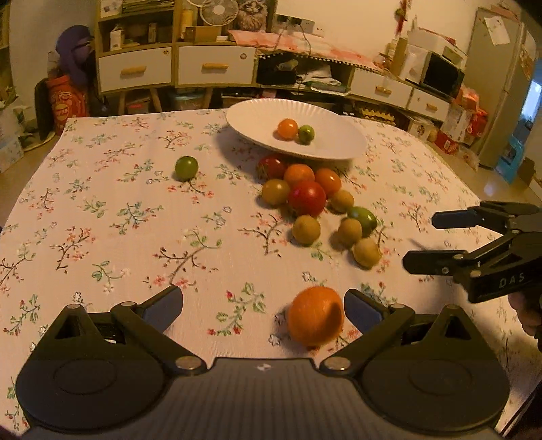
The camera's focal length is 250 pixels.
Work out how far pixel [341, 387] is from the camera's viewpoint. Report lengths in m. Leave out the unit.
0.050
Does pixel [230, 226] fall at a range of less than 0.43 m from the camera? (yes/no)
yes
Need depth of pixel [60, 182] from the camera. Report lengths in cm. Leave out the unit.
25.1
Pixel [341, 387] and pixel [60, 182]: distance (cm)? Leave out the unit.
36.6
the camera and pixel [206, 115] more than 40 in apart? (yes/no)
no
